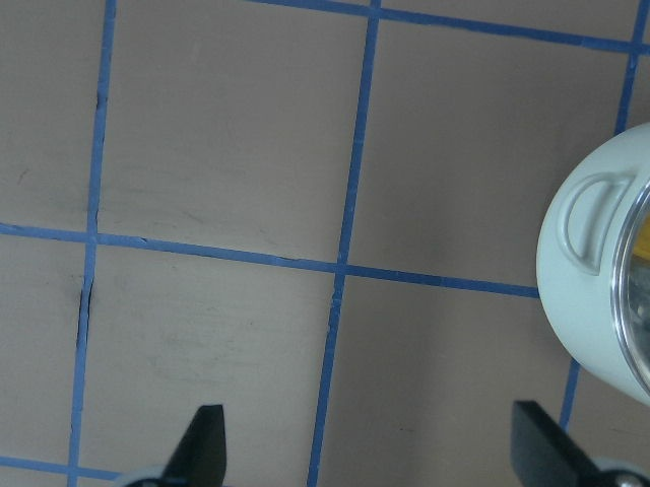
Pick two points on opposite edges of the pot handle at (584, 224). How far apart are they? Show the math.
Real size ≈ 6.7 cm
Endpoints: (572, 261), (603, 172)
Size in pixels = sqrt((603 - 572)^2 + (261 - 172)^2) = 94 px
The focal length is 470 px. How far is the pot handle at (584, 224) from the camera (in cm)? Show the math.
Distance = focal length * real size / size in pixels = 470 * 6.7 / 94 = 33.5 cm
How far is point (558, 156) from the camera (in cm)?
44.2
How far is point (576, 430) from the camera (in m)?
0.468
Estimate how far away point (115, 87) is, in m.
0.437
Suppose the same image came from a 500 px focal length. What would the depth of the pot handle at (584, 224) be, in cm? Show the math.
Distance = focal length * real size / size in pixels = 500 * 6.7 / 94 = 35.6 cm
